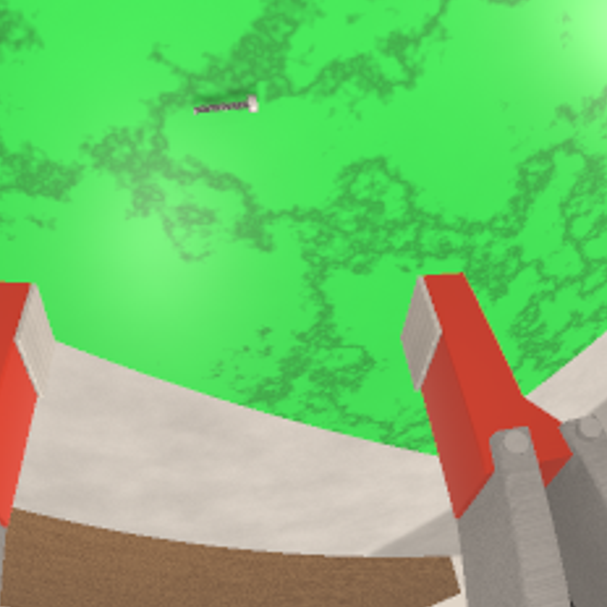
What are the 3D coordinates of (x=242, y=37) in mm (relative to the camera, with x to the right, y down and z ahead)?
(-18, -81, 169)

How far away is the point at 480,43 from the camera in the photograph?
0.185 meters

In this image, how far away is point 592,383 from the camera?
1.305 ft

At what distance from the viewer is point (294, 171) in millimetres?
210

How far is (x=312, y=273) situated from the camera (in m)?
0.251

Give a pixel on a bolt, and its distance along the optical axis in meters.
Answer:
(228, 105), 0.181 meters

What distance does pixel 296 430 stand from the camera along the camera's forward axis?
0.352 m

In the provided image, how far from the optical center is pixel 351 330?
285 mm

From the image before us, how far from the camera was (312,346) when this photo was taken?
0.948 ft

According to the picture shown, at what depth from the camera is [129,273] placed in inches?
9.17
